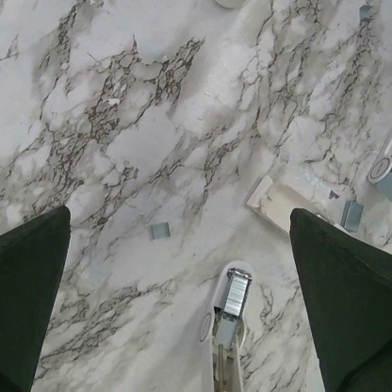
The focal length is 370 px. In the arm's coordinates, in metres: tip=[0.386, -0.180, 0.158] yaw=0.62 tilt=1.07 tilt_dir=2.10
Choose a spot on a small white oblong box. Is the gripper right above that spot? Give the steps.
Small white oblong box: at (280, 206)
Going straight down, the gripper lands at: (160, 228)
Gap right in the picture ≈ 0.095 m
Gap up in the picture ≈ 0.017 m
Picture right, in the arm's axes = (cos(yaw), sin(yaw)) = (cos(0.62), sin(0.62)) = (0.814, 0.581)
Picture up, in the arm's axes = (-sin(yaw), cos(yaw)) = (-0.581, 0.814)
Move = gap right · picture right + gap up · picture up = 0.095 · (0.814, 0.581) + 0.017 · (-0.581, 0.814) = (0.067, 0.069) m
New position = tip + move = (0.386, -0.180) + (0.067, 0.069) = (0.453, -0.111) m
Distance to move = √(0.067² + 0.069²) = 0.096 m
Lined up (within 0.02 m)? 0.096 ≥ 0.02, so no
